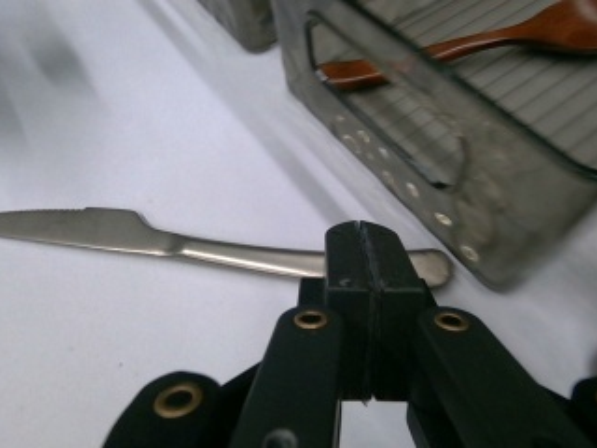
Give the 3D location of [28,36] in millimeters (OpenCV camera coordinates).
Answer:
(-173, -121, 267)

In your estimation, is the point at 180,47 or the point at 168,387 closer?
the point at 168,387

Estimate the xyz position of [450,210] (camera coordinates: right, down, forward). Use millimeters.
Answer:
(54, -5, 141)

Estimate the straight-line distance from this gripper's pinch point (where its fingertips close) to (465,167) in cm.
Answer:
4.5

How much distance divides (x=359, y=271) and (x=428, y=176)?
0.077 meters

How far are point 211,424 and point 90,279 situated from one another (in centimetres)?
14.3

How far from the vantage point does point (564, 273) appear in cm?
15.0

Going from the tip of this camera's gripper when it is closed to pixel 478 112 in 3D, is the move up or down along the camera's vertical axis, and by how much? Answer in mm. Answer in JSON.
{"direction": "up", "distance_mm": 35}

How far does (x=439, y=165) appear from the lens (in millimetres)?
180

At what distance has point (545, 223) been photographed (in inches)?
4.21

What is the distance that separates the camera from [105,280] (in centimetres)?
17.3

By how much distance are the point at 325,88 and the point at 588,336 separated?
13.8cm

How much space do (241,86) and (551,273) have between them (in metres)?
0.173

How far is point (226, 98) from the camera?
0.714 feet

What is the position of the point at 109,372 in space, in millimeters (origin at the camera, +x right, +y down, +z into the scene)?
(-71, 55, 154)

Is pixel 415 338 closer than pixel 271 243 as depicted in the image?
Yes

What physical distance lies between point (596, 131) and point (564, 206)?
0.379 feet

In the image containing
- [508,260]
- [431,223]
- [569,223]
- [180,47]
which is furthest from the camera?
[180,47]

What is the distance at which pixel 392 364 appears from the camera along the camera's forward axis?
7.5 centimetres

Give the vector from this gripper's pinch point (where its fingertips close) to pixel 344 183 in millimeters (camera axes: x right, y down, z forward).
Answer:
(7, -25, 70)

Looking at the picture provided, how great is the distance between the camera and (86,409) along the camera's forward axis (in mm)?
149

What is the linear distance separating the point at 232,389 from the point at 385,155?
12.0 cm

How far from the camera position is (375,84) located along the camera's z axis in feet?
0.671

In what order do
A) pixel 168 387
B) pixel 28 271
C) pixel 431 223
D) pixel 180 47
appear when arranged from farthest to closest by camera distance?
pixel 180 47 > pixel 28 271 > pixel 431 223 > pixel 168 387

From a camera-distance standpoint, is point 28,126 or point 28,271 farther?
point 28,126

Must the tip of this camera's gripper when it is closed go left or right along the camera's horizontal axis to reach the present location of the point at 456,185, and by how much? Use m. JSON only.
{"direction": "right", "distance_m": 0.038}

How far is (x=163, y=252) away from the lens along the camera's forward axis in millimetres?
172
